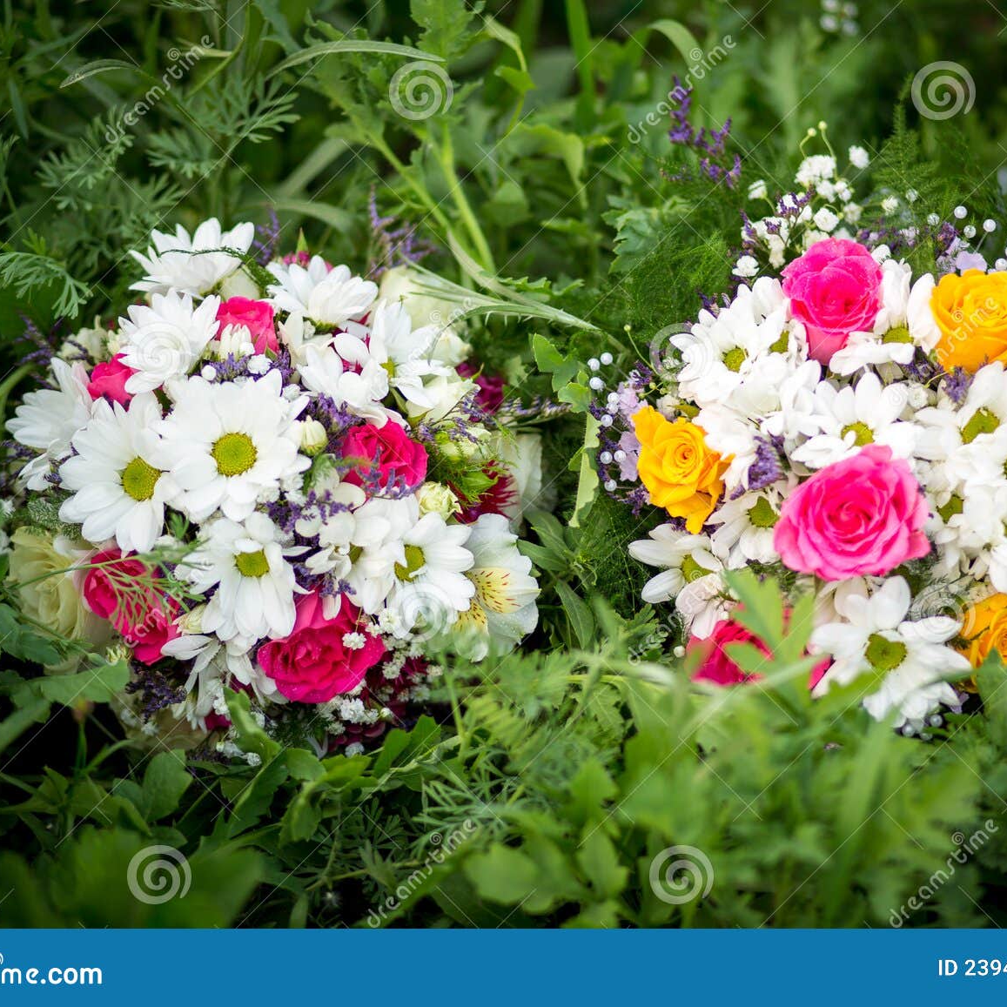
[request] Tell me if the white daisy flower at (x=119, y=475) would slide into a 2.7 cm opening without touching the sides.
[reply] no
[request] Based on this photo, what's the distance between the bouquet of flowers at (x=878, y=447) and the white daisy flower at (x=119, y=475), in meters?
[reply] 0.331 m
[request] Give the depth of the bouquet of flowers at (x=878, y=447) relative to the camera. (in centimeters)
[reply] 61.3 cm
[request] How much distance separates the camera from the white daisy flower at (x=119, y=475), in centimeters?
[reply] 64.1 cm
